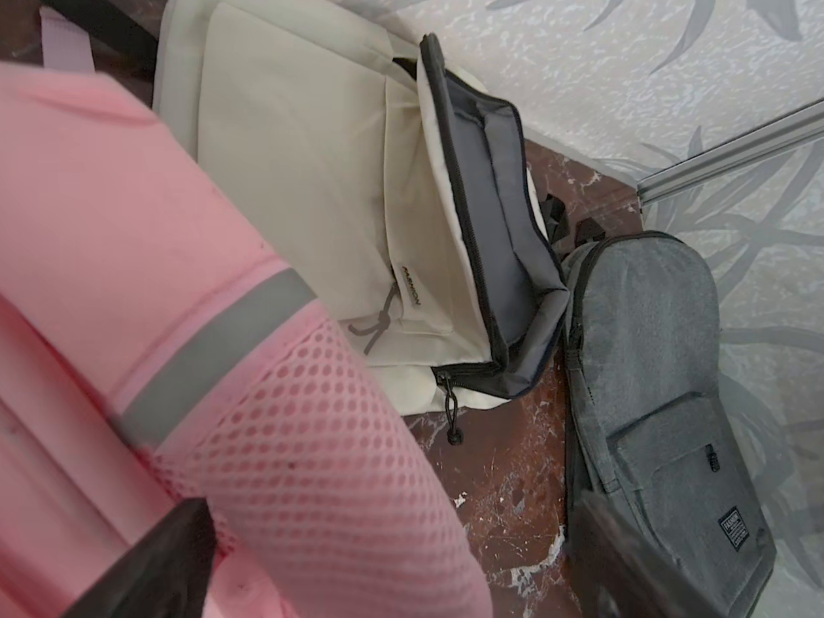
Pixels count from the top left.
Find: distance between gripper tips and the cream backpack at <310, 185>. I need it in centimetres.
~27.7 centimetres

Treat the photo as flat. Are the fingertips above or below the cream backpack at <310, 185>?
below

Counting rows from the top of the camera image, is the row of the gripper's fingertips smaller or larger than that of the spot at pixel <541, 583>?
smaller

